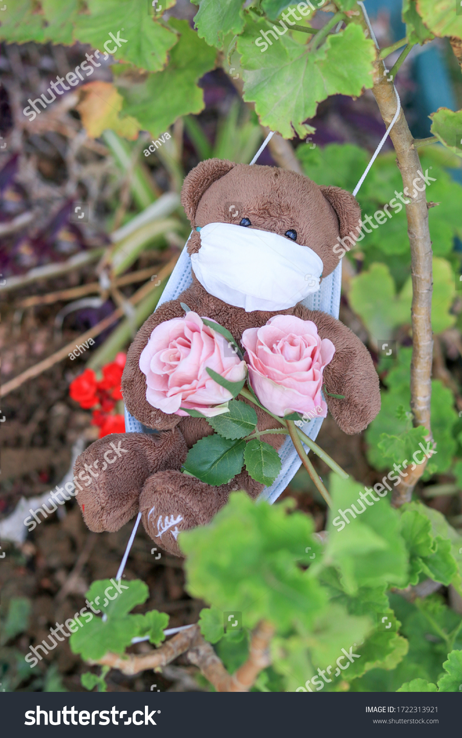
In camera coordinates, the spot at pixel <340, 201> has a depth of 48.6 centimeters.
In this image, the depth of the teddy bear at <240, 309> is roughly 48.2 centimeters.
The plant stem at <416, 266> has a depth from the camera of 49.4 centimeters.
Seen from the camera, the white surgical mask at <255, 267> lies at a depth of 44.3 centimeters.
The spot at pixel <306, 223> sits 46.7 centimeters from the camera.
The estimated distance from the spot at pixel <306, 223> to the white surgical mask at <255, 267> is 5.2 centimeters.
